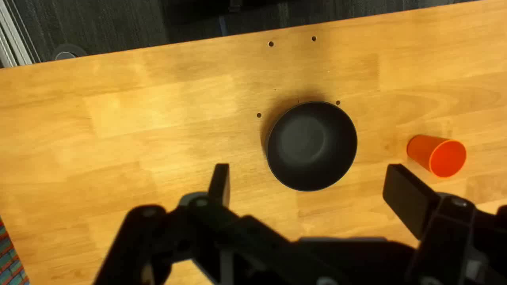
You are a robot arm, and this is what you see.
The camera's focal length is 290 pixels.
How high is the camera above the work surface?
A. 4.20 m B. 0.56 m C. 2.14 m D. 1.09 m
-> B
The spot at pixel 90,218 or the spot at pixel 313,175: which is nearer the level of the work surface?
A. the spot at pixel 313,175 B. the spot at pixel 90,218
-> B
